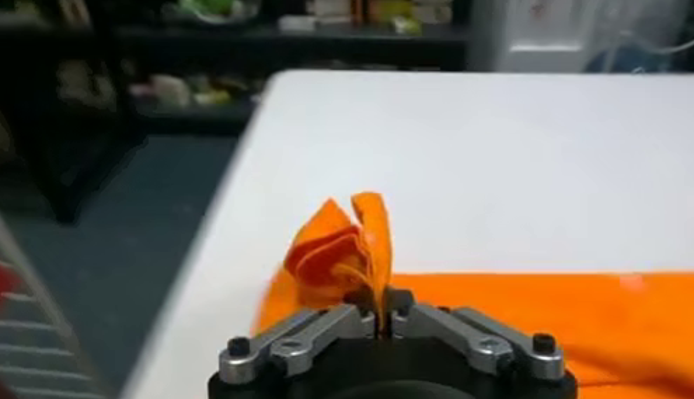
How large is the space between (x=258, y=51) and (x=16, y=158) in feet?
3.390

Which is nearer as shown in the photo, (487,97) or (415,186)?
(415,186)

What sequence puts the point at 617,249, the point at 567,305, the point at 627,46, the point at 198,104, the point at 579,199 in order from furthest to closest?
the point at 198,104, the point at 627,46, the point at 579,199, the point at 617,249, the point at 567,305

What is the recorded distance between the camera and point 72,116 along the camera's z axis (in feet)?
6.696

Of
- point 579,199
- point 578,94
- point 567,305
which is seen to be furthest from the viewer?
point 578,94

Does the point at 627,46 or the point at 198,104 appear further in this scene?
the point at 198,104

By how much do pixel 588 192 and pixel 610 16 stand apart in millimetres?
1752

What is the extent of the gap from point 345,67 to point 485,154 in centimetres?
157.4

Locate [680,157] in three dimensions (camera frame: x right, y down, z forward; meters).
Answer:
(0.337, -0.042, 0.454)

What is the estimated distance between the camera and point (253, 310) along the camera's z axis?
1.085 feet

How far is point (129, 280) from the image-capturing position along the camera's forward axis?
54.88 inches

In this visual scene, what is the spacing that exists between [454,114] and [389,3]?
1.378m

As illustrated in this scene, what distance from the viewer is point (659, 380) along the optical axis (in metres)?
0.270

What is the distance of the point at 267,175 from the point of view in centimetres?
45.4

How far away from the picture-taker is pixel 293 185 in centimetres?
44.0

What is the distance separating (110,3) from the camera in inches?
71.35

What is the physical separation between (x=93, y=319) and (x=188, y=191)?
57.7cm

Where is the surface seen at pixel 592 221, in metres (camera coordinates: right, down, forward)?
(0.209, 0.019, 0.388)

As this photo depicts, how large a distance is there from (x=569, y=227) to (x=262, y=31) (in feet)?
5.094

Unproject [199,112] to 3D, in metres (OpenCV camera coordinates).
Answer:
(-0.611, -0.361, 1.910)

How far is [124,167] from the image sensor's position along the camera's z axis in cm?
184.6

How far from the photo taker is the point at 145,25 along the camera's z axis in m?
1.756
